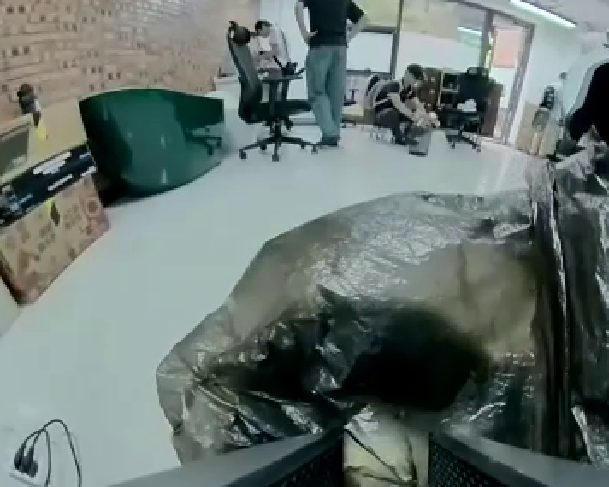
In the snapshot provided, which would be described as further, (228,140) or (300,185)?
(228,140)

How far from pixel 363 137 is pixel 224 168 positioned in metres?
1.85

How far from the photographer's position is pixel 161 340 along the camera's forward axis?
0.64 m

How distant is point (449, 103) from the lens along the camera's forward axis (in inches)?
129.77

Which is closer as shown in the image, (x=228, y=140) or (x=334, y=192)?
(x=334, y=192)

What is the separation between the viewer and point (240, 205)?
1.37 meters

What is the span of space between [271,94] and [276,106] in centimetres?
10.3

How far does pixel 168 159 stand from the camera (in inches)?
67.48

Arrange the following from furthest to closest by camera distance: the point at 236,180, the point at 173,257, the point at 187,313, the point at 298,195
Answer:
the point at 236,180 → the point at 298,195 → the point at 173,257 → the point at 187,313

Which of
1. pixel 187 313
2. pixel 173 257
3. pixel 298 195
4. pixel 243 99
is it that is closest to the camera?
pixel 187 313

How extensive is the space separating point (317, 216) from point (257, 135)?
71.16 inches

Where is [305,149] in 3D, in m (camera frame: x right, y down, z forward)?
(-0.014, -0.895, 2.551)

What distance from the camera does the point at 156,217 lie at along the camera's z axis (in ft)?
4.56

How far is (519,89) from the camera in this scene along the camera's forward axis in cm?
369.8

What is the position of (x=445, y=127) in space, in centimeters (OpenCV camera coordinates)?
(191.3, -181.0, 340.3)

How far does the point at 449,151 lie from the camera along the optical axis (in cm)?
276.4

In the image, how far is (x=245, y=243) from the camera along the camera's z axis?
1.02m

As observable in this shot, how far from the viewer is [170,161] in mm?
1727

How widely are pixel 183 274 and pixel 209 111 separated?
1.54 metres

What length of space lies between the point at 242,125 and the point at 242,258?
2009 mm

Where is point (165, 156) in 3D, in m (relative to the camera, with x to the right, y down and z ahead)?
(-0.894, -0.573, 1.686)

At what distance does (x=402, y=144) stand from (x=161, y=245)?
257.4 centimetres

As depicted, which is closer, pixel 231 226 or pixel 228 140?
pixel 231 226
